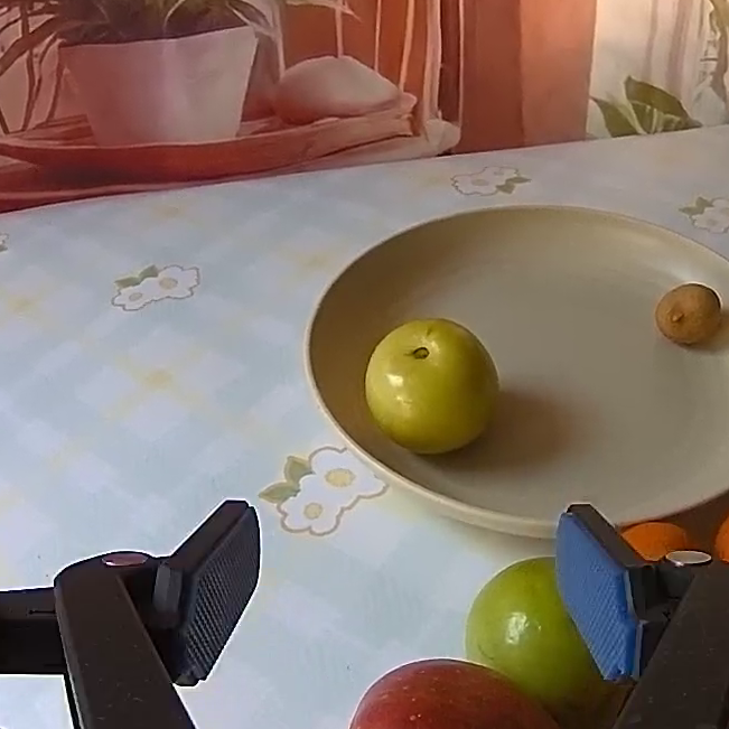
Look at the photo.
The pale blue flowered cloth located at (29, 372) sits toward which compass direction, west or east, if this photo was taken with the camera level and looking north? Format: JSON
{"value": "west"}

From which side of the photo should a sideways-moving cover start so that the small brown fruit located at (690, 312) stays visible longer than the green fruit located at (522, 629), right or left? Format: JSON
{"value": "left"}

